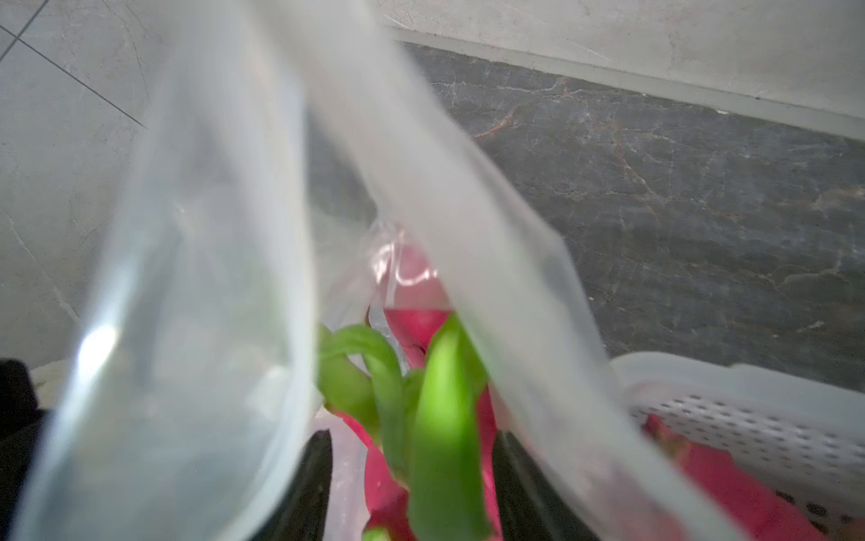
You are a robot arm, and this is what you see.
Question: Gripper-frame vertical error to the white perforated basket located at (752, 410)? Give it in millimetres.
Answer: Down by 31 millimetres

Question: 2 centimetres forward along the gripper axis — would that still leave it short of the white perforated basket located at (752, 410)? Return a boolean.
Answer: True

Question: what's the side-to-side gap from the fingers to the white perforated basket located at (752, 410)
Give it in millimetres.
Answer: Right by 158 millimetres

